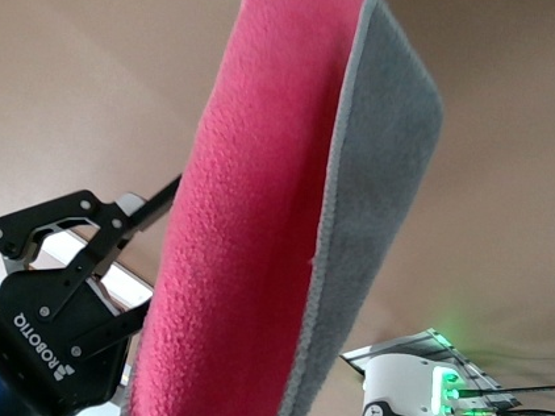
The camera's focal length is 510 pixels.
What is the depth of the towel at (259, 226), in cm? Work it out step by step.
Actual size ≈ 7.9 cm
Opposite edges: (177, 198), (379, 268)
Size in the image = √((379 - 177)² + (268 - 198)²) = 214 px
Distance from the camera = focal length × actual size / size in the image = 510 × 7.9 / 214 = 18.8 cm
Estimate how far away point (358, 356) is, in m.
0.910
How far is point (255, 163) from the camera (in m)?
0.187
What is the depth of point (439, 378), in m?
0.817
